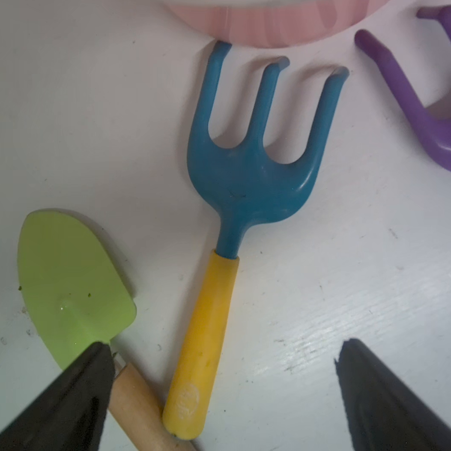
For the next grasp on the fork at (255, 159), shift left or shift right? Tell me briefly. Measured against the claw, the fork at (255, 159) lies right.
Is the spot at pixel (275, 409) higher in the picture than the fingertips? No.
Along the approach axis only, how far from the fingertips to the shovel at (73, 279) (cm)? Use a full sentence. In the pointing direction, the distance still to close between the jaws and the shovel at (73, 279) is 8 cm.
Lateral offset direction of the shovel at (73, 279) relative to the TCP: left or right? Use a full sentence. In the photo, the shovel at (73, 279) is found to the left of the gripper.
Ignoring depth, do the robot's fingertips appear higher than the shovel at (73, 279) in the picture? No.
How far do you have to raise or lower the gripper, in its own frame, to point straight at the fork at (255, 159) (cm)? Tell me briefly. The gripper should go 3 cm up.
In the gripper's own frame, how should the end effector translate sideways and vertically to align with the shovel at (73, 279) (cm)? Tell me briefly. You'd move 10 cm left and 4 cm down.
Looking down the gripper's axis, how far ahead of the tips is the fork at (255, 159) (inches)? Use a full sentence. The approach depth from the fingertips to the fork at (255, 159) is about 3 in.
